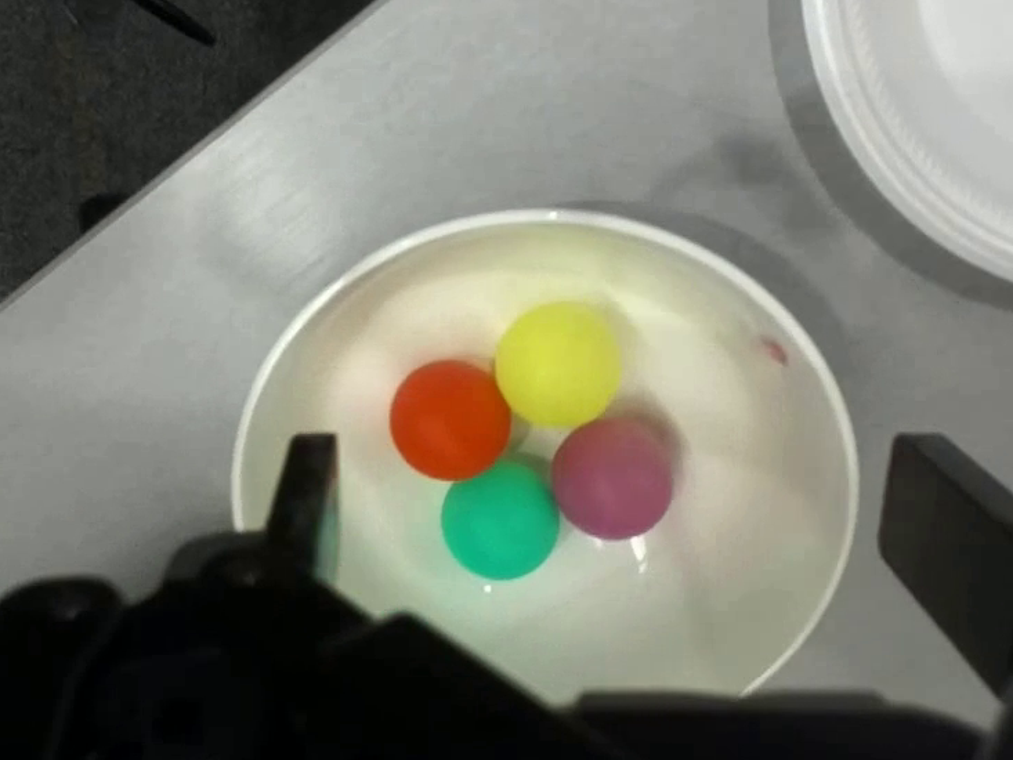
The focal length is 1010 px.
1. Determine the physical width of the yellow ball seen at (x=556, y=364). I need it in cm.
~3.8 centimeters
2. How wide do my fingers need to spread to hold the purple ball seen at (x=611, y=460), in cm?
~3.8 centimeters
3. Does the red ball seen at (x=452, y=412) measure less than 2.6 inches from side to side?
Yes
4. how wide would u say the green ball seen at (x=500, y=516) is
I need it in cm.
~3.7 centimeters
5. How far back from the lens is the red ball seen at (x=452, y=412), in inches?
~12.5 inches
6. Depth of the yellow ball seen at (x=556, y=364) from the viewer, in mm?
~307 millimeters
